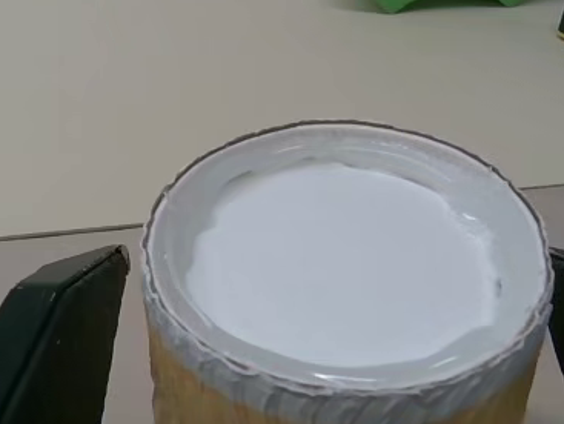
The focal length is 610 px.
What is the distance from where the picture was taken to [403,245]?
84mm

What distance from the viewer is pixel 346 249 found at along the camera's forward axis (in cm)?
8.3

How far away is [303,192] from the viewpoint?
0.093m

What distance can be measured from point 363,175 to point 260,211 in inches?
0.70

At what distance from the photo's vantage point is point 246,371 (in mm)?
66

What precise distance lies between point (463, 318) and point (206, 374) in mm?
31

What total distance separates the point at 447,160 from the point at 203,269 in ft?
0.139

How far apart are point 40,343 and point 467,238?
0.057m

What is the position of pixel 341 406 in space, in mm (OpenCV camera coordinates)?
(6, 21, 65)

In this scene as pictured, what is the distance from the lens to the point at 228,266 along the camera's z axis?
80 millimetres

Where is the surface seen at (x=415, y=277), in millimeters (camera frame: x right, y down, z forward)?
(17, 9, 79)

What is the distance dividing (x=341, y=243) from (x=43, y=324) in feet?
0.130

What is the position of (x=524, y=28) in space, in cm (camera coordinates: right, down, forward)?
(13.3, -10.1, 33.6)

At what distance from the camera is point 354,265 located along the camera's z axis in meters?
0.081

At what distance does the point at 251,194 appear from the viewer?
0.304 ft

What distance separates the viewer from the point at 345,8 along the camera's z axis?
0.363m

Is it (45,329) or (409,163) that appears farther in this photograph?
(409,163)

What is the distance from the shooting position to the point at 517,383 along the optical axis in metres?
0.073

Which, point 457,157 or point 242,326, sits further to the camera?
point 457,157

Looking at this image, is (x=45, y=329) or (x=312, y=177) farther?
(x=312, y=177)

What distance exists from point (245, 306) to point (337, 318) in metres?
0.011
